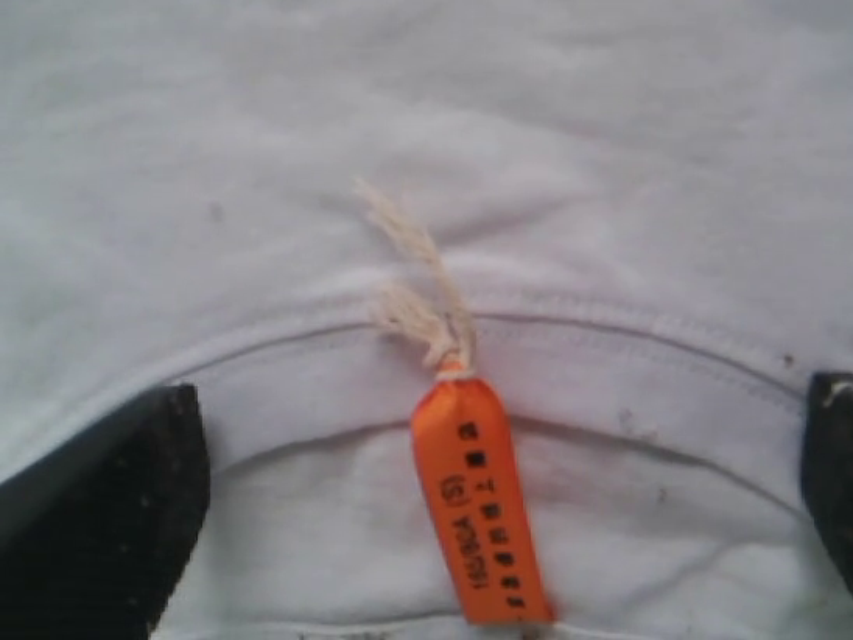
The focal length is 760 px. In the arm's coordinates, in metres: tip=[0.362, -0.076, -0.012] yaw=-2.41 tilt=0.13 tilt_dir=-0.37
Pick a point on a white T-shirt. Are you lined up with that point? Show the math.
White T-shirt: at (682, 125)
Going straight down, the gripper lands at: (505, 435)
Gap right in the picture ≈ 0.026 m
Gap up in the picture ≈ 0.047 m
Picture right, in the arm's axes = (cos(yaw), sin(yaw)) = (cos(-2.41), sin(-2.41)) = (-0.744, -0.668)
Picture up, in the arm's axes = (-sin(yaw), cos(yaw)) = (0.668, -0.744)
Move = gap right × picture right + gap up × picture up = 0.026 × (-0.744, -0.668) + 0.047 × (0.668, -0.744) = (0.012, -0.052) m
Goal = tip + move = (0.362, -0.076) + (0.012, -0.052) = (0.374, -0.128) m
Distance to move = √(0.012² + (-0.052)²) = 0.053 m
Lined up (within 0.02 m)? 0.053 ≥ 0.02, so no
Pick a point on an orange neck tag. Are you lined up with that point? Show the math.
Orange neck tag: at (461, 436)
Going straight down, the gripper lands at: (505, 435)
Gap right in the picture ≈ -0.005 m
Gap up in the picture ≈ 0.005 m
Picture right, in the arm's axes = (cos(yaw), sin(yaw)) = (cos(-2.41), sin(-2.41)) = (-0.744, -0.668)
Picture up, in the arm's axes = (-sin(yaw), cos(yaw)) = (0.668, -0.744)
Move = gap right × picture right + gap up × picture up = -0.005 × (-0.744, -0.668) + 0.005 × (0.668, -0.744) = (0.007, 0.000) m
Goal = tip + move = (0.362, -0.076) + (0.007, 0.000) = (0.369, -0.076) m
Distance to move = √(0.007² + 0.000²) = 0.007 m
Lined up (within 0.02 m)? 0.007 < 0.02, so yes
